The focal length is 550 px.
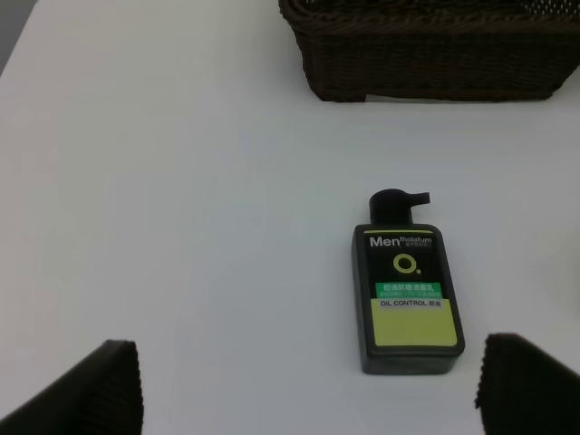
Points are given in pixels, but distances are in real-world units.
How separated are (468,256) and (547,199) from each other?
9.6 centimetres

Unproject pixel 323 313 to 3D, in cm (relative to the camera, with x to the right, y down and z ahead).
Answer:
(2.1, 6.9, 41.2)

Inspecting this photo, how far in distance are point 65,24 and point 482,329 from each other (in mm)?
533

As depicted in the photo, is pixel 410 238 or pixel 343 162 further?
pixel 343 162

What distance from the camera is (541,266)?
1.428ft

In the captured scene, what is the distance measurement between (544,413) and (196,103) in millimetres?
490

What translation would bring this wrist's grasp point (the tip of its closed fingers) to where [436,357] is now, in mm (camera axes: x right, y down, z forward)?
(88, 58, 234)

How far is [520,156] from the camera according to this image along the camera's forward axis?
0.502m

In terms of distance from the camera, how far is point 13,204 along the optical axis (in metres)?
0.470

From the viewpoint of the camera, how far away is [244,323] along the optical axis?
407 mm

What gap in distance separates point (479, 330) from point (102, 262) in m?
0.293

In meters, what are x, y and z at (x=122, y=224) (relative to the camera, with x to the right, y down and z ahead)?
(-0.143, 0.003, 0.458)

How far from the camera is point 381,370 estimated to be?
37.6cm

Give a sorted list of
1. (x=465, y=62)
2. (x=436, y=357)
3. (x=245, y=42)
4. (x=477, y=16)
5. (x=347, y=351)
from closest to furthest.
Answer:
(x=436, y=357)
(x=347, y=351)
(x=477, y=16)
(x=465, y=62)
(x=245, y=42)

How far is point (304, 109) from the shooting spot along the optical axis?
1.764 ft

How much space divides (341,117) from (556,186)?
0.202m

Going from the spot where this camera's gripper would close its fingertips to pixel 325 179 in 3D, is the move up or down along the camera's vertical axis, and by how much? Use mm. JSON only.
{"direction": "up", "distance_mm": 67}

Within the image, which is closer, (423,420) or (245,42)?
(423,420)

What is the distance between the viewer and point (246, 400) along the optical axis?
0.375 meters

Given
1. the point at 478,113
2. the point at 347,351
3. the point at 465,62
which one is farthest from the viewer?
the point at 478,113

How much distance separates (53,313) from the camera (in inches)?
16.23

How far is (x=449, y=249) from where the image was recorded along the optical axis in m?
0.444

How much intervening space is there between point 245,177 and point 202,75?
143 mm

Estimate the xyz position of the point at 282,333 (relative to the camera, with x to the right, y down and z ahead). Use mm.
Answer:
(-9, 82, 403)

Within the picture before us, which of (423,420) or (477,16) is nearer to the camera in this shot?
(423,420)

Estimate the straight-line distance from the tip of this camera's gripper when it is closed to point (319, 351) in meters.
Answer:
0.279

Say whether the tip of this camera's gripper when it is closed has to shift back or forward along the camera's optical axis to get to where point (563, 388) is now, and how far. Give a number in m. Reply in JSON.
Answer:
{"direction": "back", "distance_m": 0.030}
